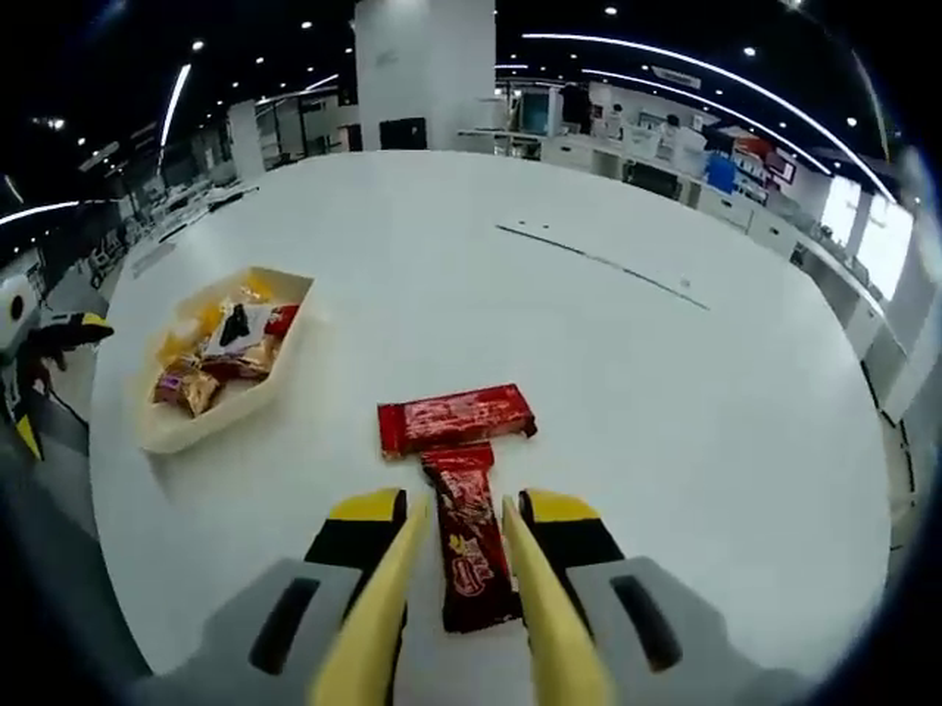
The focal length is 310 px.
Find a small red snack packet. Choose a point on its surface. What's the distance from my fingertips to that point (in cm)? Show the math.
Where the fingertips would meet: at (491, 484), depth ≈ 12.8 cm
Small red snack packet: at (449, 419), depth ≈ 16.7 cm
Ahead = object depth − fingertip depth = 16.7 − 12.8 = 3.9 cm
Right of the fingertips ≈ -2.0 cm
Down from the fingertips ≈ -2.1 cm
Total distance = √(ahead² + right² + down²) = √(3.9² + (-2.0)² + (-2.1)²) = 4.9 cm
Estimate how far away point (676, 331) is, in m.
0.241
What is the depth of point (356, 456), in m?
0.163
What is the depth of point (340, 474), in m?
0.154
